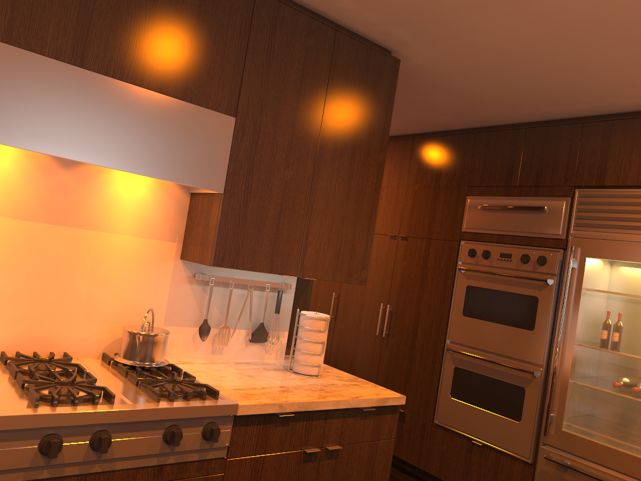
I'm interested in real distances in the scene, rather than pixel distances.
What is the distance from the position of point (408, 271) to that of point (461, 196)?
71cm

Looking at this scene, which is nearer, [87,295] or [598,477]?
[87,295]

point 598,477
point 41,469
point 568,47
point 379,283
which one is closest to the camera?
point 41,469

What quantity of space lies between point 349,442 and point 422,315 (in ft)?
6.25

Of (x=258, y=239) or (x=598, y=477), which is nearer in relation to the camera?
(x=258, y=239)

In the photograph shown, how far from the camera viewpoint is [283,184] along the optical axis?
2.47 metres

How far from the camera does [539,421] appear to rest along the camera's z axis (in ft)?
11.0

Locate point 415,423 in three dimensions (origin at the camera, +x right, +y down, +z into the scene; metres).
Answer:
(0.70, 1.33, 4.05)

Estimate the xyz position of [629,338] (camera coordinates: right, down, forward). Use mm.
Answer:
(1680, 533, 3019)

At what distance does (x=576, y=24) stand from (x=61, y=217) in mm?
2233

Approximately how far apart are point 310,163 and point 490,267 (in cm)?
178

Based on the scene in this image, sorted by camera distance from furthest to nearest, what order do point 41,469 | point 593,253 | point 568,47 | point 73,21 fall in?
point 593,253 → point 568,47 → point 73,21 → point 41,469

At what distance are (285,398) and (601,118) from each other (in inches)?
101

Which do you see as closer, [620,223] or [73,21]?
[73,21]

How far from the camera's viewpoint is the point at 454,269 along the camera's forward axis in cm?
398

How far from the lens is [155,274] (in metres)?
2.45

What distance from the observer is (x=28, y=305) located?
7.03 feet

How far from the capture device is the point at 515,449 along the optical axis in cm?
342

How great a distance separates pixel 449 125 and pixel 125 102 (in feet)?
8.84

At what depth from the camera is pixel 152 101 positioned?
2073 millimetres

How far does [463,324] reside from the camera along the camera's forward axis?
3.84 m

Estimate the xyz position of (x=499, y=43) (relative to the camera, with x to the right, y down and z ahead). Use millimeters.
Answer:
(832, -916, 2584)

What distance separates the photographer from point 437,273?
13.4 ft
